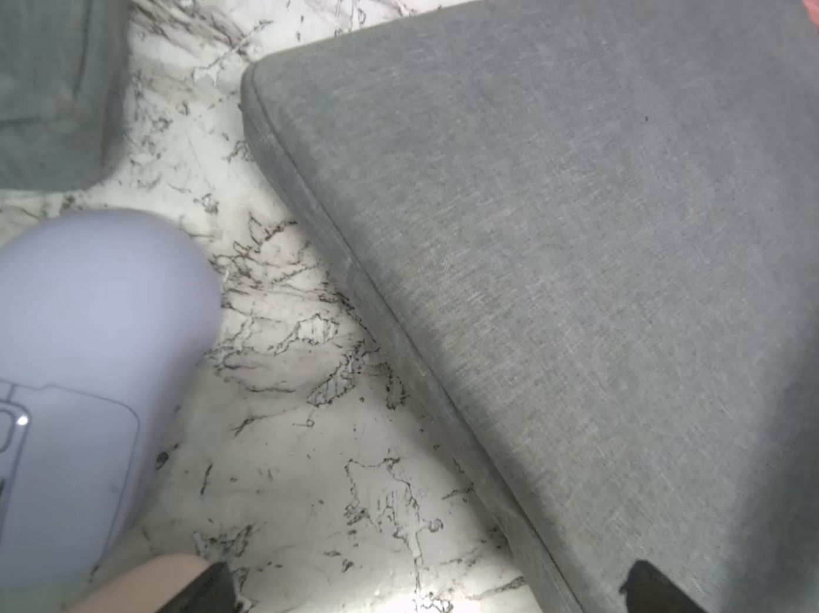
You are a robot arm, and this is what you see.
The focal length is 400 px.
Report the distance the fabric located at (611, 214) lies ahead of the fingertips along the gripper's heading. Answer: 4.1 in.
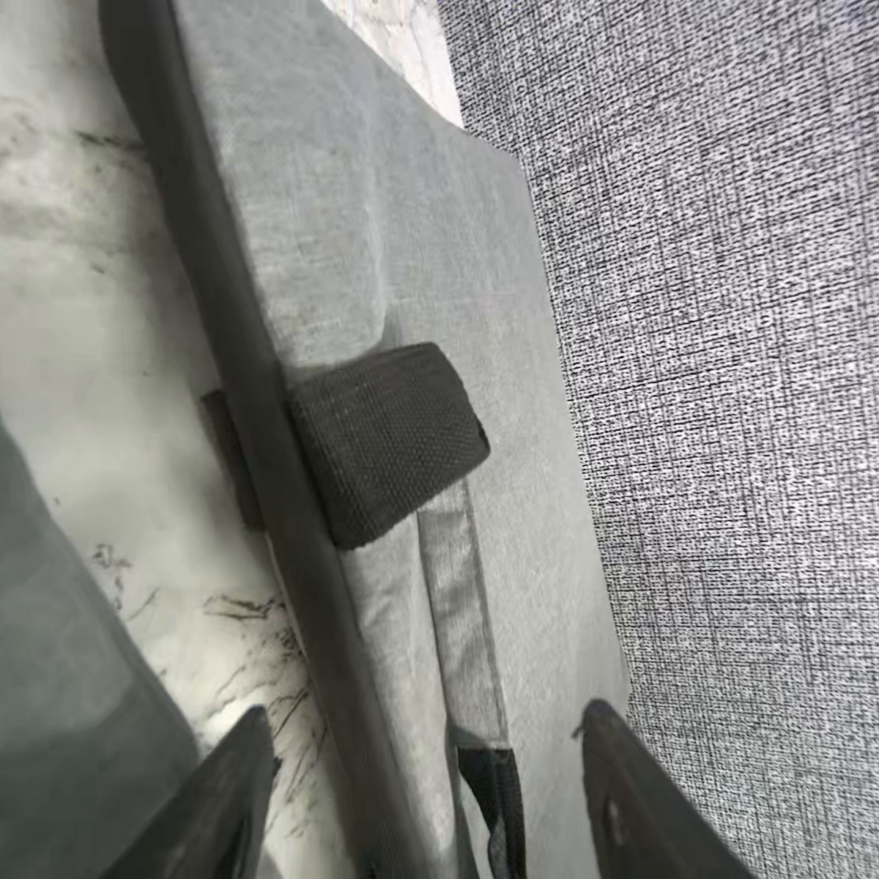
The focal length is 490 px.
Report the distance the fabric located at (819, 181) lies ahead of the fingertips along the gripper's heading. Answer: 12.5 in.
